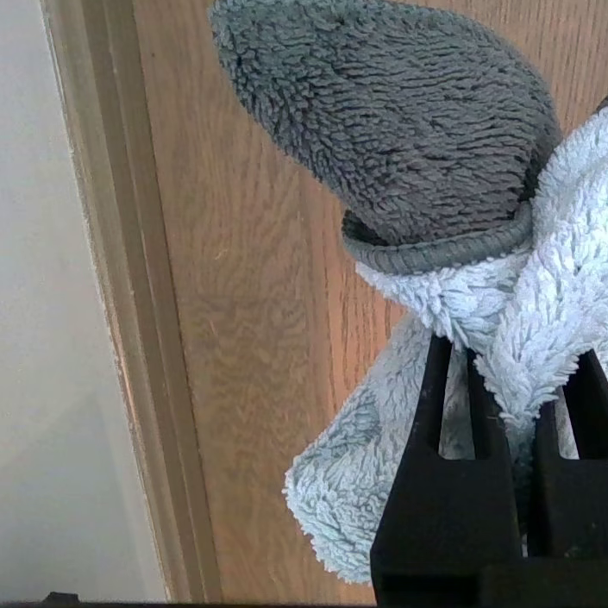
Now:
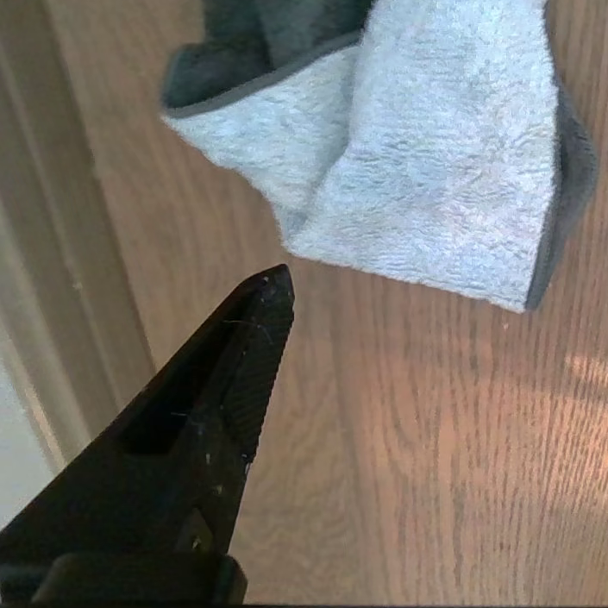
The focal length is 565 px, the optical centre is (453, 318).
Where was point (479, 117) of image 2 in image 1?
out of view
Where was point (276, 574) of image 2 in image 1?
[240, 372]
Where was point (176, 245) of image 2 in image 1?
[185, 59]
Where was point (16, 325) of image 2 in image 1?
[79, 80]
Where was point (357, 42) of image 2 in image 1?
out of view
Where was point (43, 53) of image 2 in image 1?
out of view
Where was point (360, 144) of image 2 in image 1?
out of view
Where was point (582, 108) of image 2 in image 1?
out of view
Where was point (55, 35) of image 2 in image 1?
out of view
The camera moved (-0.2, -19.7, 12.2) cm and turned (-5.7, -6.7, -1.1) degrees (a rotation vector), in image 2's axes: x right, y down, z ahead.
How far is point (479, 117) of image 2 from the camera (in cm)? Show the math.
In image 1: out of view, so can't triangulate
Estimated depth ≈ 21.9 cm
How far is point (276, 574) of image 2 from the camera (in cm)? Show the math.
In image 1: (240, 372)
Lens distortion: small
Without the rotation = (240, 372) rotated by (5.7, 6.7, 1.1) degrees = (313, 311)
Shift in y = 311 − 574 = -263 px
Pixels from centre = 311 − 318 = -7 px
Depth = (focal length × move down − pixels from centre × move ahead) ÷ shift = (565 × (-19.7) − (-7) × 12.2) ÷ (-263) = (-11130.5 − (-85.4)) ÷ (-263) = -11045.1 ÷ (-263) = 42.0 cm
